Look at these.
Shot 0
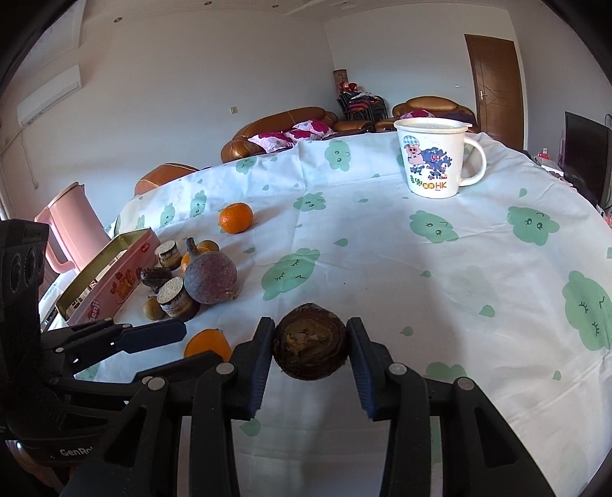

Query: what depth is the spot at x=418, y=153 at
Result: 23.5 cm
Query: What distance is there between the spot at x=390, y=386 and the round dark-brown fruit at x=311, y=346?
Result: 4.0 cm
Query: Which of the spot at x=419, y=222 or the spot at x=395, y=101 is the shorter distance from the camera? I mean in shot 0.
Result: the spot at x=419, y=222
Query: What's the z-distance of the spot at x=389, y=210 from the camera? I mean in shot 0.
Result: 25.8 cm
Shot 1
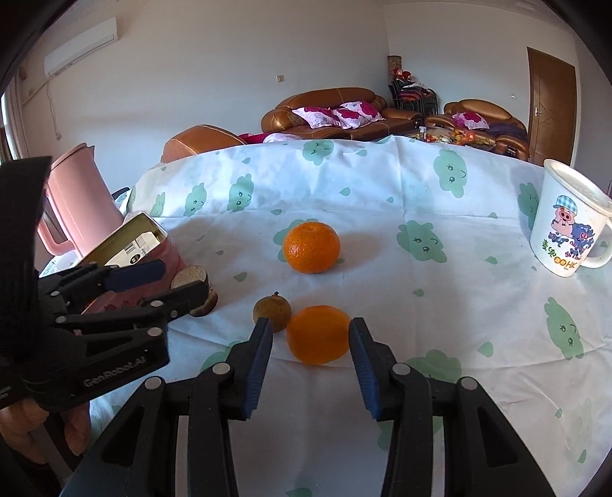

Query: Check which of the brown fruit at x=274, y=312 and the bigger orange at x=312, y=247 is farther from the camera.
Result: the bigger orange
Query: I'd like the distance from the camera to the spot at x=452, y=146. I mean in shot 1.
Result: 23.9 cm
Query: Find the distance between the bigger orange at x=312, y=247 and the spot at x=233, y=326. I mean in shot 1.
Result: 8.5 cm
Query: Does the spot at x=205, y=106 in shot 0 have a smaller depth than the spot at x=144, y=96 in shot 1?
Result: no
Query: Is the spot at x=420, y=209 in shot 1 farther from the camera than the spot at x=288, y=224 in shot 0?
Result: no
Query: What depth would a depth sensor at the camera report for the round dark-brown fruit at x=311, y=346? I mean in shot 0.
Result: 9.9 cm
